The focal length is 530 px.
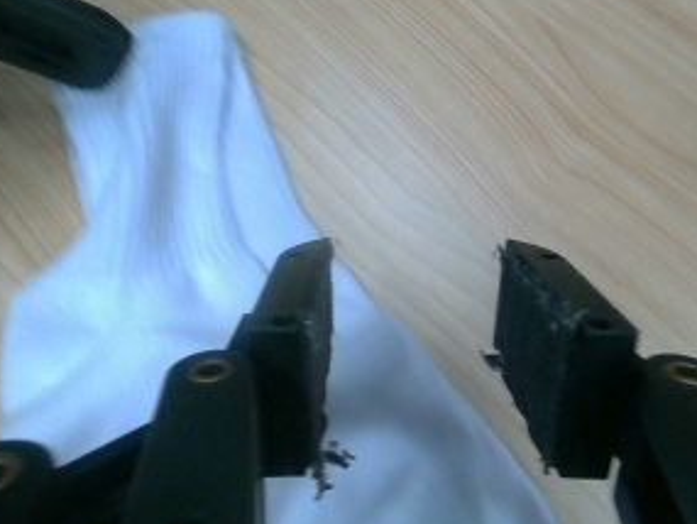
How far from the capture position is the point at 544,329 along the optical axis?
0.082m

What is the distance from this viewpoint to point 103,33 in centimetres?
17.8

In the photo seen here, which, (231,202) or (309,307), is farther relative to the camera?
(231,202)

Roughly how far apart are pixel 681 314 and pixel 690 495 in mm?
146

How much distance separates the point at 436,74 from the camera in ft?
0.694

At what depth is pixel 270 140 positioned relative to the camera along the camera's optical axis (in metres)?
0.200

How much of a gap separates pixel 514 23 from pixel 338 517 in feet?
0.658

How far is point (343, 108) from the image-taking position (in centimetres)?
20.6

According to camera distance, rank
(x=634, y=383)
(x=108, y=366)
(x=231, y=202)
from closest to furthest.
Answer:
(x=634, y=383) < (x=108, y=366) < (x=231, y=202)

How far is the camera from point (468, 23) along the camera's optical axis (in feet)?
0.727

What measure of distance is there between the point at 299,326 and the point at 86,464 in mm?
31

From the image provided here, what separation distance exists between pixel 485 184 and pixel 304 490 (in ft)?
0.392

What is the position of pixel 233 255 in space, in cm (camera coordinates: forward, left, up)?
(17.9, 3.8, 0.2)

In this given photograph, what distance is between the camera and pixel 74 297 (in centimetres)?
17.5

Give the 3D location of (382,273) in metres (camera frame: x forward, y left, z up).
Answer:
(0.180, -0.012, -0.004)

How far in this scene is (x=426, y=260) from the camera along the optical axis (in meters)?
0.182

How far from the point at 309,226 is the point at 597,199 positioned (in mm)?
105

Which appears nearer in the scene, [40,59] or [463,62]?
[40,59]

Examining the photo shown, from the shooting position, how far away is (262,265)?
0.178 metres

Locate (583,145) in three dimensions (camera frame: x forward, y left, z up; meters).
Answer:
(0.198, -0.089, 0.044)

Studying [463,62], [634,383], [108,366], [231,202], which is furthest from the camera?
[463,62]

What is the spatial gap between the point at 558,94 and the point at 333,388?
0.144 m
